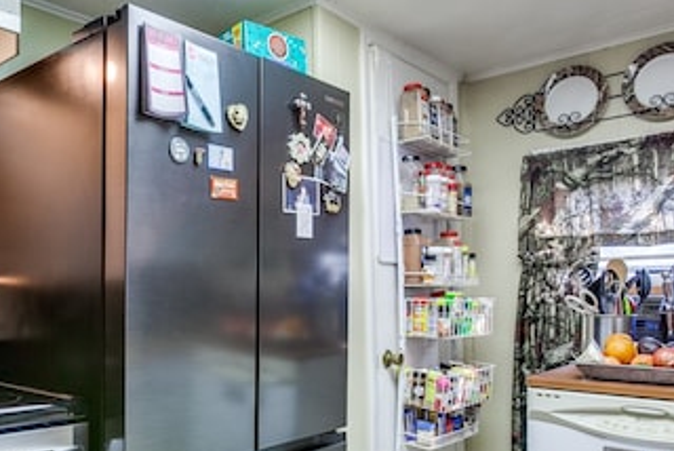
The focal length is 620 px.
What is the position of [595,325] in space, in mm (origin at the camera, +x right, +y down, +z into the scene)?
(867, 357, 2232)

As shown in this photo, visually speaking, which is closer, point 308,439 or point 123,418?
point 123,418

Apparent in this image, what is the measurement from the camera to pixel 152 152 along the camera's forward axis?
4.70 ft

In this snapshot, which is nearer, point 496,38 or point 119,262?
point 119,262

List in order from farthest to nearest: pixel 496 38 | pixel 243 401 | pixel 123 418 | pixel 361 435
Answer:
pixel 496 38 → pixel 361 435 → pixel 243 401 → pixel 123 418

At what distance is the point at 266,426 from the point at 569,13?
191cm

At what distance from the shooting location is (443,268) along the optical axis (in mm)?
2594

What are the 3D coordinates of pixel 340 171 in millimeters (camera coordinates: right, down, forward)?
(-3, -162, 2033)

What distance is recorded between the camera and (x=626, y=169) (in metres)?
2.73

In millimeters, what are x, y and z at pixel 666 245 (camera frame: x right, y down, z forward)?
(1269, 100, 2639)

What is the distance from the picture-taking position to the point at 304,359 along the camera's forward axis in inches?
71.3

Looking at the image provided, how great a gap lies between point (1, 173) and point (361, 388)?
4.68 feet

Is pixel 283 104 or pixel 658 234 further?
pixel 658 234

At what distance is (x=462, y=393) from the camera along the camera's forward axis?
8.04 feet

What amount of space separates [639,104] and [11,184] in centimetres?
239

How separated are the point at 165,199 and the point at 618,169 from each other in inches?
79.1

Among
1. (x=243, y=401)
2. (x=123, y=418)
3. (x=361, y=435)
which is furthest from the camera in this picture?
(x=361, y=435)

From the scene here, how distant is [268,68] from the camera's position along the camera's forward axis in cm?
179

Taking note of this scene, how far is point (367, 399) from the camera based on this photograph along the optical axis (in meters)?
2.31

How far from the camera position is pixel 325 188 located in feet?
6.42

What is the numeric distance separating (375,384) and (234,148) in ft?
3.80

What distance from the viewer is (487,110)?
124 inches

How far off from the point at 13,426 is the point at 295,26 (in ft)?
5.52
